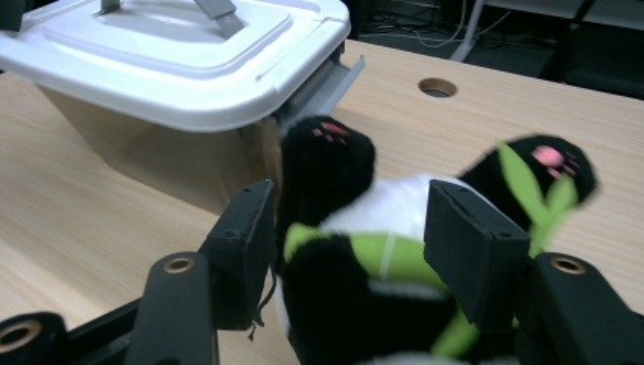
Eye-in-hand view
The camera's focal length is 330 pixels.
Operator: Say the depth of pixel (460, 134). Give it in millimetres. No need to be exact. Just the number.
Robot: 363
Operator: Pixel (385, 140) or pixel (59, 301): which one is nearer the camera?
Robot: pixel (59, 301)
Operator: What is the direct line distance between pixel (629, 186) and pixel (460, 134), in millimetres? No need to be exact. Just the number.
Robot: 157
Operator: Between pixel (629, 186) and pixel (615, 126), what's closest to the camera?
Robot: pixel (629, 186)
